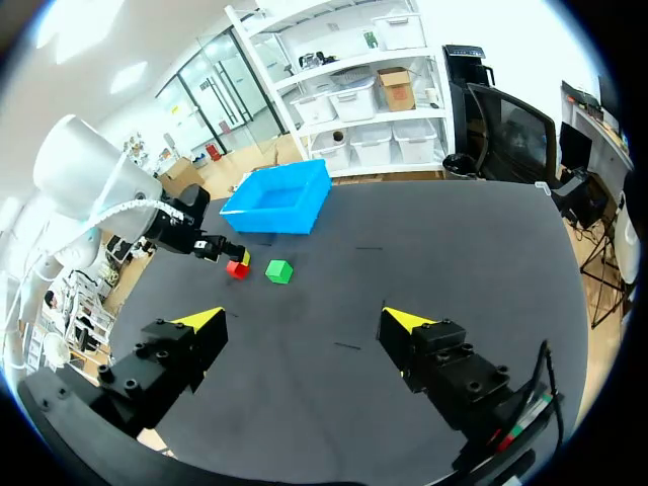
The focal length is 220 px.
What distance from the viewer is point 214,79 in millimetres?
2730

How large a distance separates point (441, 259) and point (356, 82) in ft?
4.393

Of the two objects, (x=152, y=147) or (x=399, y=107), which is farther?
(x=152, y=147)

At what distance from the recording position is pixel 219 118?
11.102 ft

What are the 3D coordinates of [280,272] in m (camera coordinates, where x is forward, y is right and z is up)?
(0.344, -0.052, -0.058)

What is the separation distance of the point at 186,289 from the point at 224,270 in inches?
4.92

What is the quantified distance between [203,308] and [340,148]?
141.7 cm

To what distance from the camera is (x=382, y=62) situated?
3.696ft

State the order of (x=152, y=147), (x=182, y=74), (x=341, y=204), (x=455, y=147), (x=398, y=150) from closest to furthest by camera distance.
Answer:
(x=341, y=204) → (x=455, y=147) → (x=398, y=150) → (x=182, y=74) → (x=152, y=147)

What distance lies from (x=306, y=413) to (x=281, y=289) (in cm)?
20.7

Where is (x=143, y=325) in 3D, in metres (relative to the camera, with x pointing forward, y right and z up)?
(0.420, -0.474, -0.248)

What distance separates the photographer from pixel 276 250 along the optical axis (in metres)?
0.421

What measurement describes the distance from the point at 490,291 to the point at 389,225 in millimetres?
206

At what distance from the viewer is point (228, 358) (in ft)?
0.957

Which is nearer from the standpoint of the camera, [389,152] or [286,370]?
[286,370]

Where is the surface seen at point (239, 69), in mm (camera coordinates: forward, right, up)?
(2601, -1224, 2800)

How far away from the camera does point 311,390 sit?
0.731 ft

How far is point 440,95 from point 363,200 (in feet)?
4.254

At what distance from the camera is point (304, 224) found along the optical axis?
401 millimetres

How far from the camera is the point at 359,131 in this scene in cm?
144.6

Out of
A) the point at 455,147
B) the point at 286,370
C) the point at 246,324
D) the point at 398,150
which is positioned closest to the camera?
the point at 286,370

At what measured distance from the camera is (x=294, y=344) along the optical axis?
0.278 metres

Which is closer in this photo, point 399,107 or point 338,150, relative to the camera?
point 399,107
